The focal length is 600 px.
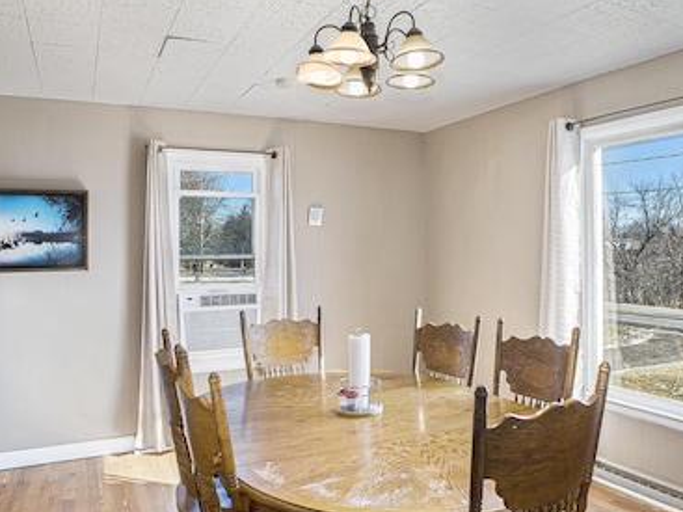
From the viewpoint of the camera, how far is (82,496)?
3541mm

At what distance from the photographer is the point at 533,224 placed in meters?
4.01

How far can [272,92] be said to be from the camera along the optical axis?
13.0 feet

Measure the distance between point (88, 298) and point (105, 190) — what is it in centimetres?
75

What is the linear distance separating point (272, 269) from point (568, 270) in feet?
7.04

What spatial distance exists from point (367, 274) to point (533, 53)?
2.43m

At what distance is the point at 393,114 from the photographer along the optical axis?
4620 mm

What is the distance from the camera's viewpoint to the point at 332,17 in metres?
2.72

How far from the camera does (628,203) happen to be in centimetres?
348

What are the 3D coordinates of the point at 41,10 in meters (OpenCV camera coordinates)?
(-1.28, -1.05, 2.66)

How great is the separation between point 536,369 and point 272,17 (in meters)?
1.95

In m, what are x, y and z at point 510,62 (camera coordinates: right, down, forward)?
(0.94, -1.07, 3.30)

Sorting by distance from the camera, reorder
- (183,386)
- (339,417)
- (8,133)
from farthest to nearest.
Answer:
(8,133) > (339,417) > (183,386)

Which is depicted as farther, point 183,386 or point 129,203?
point 129,203

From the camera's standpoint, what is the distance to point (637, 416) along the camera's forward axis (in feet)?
10.8

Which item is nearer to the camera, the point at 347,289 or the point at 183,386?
the point at 183,386

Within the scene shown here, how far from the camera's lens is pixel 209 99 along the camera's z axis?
13.7 feet

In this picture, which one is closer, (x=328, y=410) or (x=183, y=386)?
(x=183, y=386)

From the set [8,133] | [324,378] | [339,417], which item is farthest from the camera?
[8,133]

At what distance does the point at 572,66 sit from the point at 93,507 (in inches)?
143

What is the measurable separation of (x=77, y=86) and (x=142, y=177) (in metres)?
0.75

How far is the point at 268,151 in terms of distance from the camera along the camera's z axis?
4.63 meters

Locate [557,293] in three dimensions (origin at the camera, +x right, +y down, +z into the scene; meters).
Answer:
(1.32, 0.23, 3.62)
